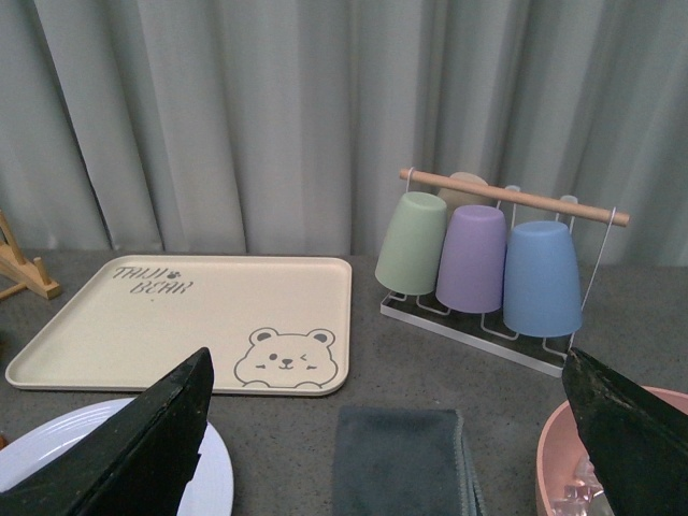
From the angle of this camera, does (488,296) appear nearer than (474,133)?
Yes

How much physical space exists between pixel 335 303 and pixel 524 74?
0.427 meters

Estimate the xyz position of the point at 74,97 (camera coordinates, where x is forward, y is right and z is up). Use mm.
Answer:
(571, -364, 224)

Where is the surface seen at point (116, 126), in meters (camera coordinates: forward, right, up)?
(0.603, -0.324, 0.195)

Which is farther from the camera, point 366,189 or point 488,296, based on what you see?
point 366,189

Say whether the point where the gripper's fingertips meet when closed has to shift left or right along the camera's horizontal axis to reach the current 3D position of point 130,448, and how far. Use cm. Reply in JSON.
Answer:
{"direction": "left", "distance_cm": 4.2}

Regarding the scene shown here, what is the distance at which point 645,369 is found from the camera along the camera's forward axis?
49.3 centimetres

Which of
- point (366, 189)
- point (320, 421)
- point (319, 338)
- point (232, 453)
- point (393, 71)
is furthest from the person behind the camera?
point (366, 189)

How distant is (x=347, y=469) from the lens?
14.89 inches

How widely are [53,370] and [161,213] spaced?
29.8 centimetres

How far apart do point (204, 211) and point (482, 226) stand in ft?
1.414

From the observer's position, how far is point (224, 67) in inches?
22.88

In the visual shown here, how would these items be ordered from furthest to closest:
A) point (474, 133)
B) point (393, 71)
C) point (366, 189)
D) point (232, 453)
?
point (366, 189)
point (474, 133)
point (393, 71)
point (232, 453)

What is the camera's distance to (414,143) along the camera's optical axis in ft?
2.044

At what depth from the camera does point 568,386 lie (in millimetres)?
99

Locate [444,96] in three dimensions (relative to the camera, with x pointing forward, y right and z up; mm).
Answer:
(630, 147, 247)

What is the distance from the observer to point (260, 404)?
448 millimetres

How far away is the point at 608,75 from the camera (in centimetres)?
60.1

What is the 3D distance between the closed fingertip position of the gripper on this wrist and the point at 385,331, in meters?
0.457

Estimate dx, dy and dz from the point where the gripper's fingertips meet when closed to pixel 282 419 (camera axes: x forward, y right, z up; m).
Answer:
(0.331, -0.071, -0.136)

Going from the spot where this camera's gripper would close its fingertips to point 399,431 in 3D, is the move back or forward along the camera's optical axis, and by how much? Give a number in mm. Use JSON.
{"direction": "forward", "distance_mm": 302}

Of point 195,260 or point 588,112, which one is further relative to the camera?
point 195,260

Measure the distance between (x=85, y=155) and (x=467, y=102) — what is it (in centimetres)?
55.8

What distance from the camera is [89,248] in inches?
28.87

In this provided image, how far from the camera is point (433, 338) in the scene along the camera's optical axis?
0.540 meters

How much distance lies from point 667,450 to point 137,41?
2.237 ft

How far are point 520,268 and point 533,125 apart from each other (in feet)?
0.974
